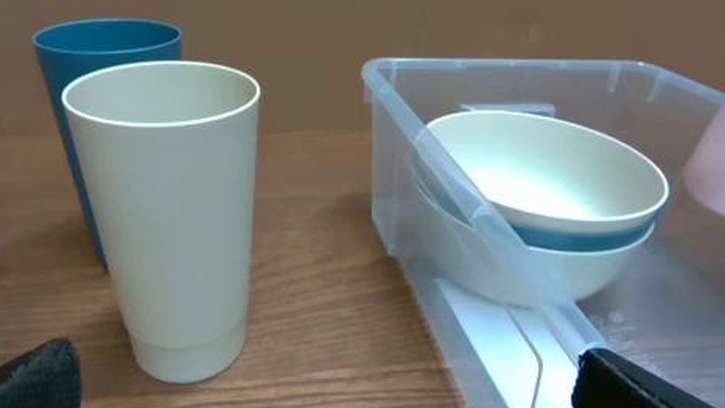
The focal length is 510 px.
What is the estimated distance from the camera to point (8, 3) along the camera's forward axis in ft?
1.557

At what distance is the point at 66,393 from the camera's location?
0.291 ft

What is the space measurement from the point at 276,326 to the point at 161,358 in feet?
0.263

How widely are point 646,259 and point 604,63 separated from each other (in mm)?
176

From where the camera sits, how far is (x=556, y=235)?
30.0cm

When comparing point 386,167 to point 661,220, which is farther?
point 661,220

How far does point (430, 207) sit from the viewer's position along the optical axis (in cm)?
30.7

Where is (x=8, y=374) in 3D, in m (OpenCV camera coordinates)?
(-0.054, 0.026, 0.074)

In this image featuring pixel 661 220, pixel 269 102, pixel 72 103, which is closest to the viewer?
pixel 72 103

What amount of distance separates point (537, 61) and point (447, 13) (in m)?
0.179

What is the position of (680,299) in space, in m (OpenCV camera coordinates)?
(0.240, 0.072, 0.397)

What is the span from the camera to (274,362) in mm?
312

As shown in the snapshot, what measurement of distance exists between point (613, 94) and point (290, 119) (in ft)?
1.134

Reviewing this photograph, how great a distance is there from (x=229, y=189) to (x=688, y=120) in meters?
0.387

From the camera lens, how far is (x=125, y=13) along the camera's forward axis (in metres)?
0.505

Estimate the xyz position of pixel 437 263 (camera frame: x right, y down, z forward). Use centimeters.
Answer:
(4.6, 3.7, 31.6)

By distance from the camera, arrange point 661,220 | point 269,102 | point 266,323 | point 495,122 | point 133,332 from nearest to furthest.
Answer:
point 133,332, point 266,323, point 495,122, point 661,220, point 269,102

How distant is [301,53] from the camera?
57.0 cm

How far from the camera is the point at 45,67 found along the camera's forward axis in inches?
11.32

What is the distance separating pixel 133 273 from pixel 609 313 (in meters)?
0.321

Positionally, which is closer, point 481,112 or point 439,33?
point 481,112

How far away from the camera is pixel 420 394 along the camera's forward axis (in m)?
0.302

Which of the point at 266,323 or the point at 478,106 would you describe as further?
the point at 478,106
